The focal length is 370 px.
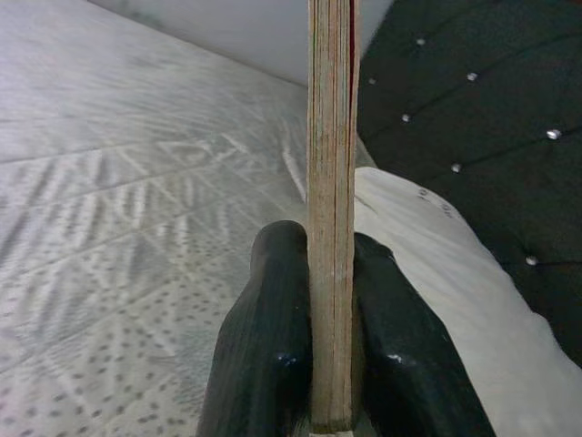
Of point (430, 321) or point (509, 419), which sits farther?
point (509, 419)

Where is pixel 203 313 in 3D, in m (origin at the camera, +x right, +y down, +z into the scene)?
(-0.124, 0.130, 0.500)

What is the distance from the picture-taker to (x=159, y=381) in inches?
16.20

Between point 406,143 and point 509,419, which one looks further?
point 406,143

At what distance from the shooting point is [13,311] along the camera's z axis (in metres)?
0.40

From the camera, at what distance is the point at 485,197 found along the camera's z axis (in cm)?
81.8

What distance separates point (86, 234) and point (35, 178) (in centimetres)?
12.7

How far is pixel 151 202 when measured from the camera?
0.61 m

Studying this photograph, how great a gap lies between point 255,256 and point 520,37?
97.9 cm

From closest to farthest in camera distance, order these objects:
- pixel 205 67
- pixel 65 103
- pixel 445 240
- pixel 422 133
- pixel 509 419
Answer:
pixel 509 419 < pixel 445 240 < pixel 65 103 < pixel 422 133 < pixel 205 67

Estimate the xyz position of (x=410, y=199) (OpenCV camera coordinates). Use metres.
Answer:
(0.225, -0.035, 0.717)

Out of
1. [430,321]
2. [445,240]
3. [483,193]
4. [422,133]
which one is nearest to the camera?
[430,321]

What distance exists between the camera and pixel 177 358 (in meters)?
0.44

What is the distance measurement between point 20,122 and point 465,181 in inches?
35.33

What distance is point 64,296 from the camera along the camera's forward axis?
0.43 m

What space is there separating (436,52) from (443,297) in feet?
2.58

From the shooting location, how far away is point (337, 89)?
75 mm

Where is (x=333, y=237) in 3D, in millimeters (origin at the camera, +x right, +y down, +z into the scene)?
(7, 4, 71)

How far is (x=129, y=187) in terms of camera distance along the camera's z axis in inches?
24.17

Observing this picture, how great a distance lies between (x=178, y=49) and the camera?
3.773ft

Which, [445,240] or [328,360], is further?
[445,240]

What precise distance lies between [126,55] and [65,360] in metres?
0.84

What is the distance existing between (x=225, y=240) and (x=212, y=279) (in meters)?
0.09
